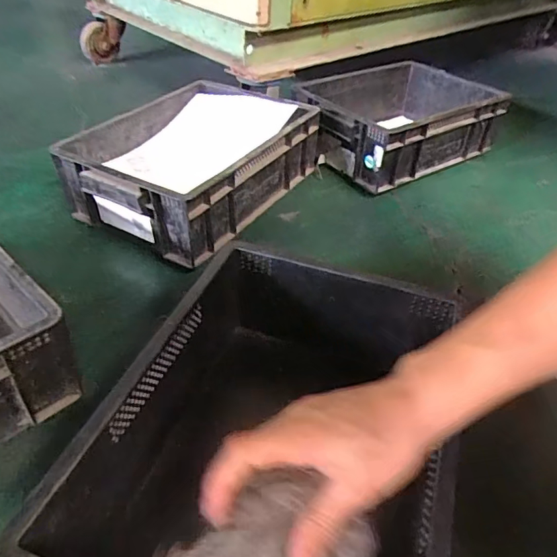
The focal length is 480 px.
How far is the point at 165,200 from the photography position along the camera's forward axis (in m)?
0.58

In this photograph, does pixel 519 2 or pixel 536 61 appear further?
pixel 536 61

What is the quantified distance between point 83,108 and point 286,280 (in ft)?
3.04

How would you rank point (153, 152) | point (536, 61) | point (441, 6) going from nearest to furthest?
1. point (153, 152)
2. point (441, 6)
3. point (536, 61)

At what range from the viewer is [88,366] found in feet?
1.55

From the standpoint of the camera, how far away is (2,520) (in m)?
0.39

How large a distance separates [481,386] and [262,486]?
0.444 ft

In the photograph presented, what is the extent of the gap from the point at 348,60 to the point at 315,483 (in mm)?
900

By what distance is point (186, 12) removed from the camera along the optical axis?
0.95m

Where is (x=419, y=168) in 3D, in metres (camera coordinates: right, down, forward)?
(0.250, -0.196, 0.860)

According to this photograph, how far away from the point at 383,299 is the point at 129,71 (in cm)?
103.9

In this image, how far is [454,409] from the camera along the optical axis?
27.1cm

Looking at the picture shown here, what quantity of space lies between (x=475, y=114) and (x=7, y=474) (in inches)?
33.71

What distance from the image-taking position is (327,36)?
0.93 m

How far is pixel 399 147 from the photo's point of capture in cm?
76.6

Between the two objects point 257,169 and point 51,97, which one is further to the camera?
point 51,97

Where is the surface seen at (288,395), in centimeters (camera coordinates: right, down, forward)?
(1.0, 12.7, 52.4)

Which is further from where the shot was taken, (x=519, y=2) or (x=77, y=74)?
(x=519, y=2)

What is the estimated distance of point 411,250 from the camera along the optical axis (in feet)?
2.33

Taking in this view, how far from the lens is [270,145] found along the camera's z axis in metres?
0.68

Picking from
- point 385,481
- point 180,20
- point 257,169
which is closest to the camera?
point 385,481

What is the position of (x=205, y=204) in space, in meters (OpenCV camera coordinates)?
(-0.090, -0.091, 0.599)

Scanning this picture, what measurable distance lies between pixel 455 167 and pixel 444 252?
27.9 cm
